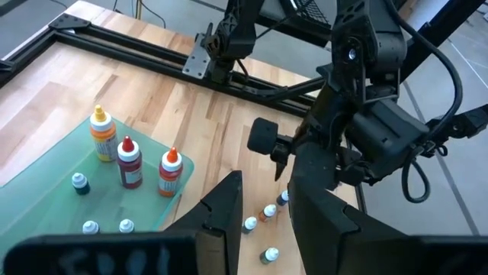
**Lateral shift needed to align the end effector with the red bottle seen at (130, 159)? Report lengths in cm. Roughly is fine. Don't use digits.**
Seventeen centimetres to the left

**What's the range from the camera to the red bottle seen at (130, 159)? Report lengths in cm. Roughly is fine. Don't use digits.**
Thirty-four centimetres

